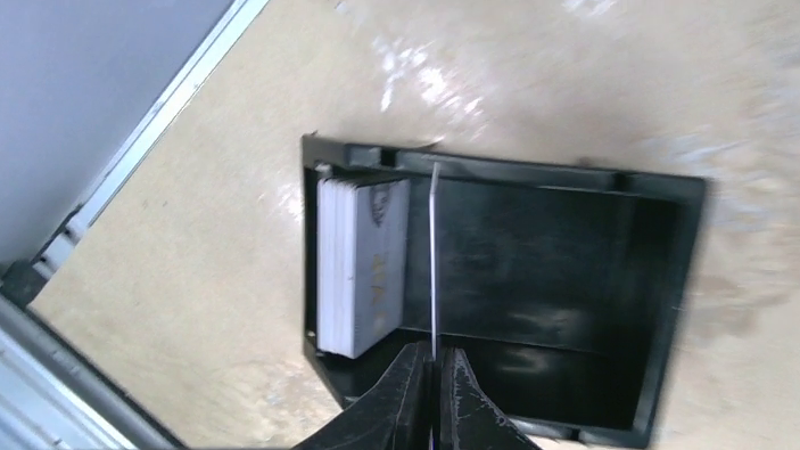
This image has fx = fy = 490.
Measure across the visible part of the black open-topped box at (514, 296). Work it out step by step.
True size ≈ 17.2 cm
Endpoints: (305, 273), (678, 314)
Size in the image = √((678 − 305)² + (314 − 273)²) = 375 px
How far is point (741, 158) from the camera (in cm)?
25.1
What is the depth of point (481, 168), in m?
0.211
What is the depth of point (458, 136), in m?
0.262
